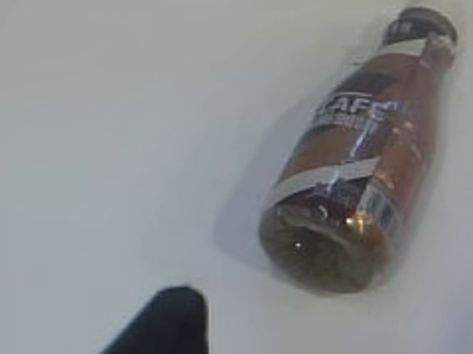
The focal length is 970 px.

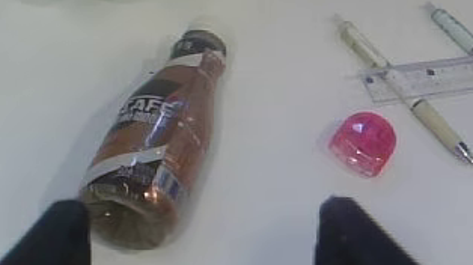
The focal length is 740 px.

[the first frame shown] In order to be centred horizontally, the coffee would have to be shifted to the left.
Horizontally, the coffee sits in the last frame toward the left.
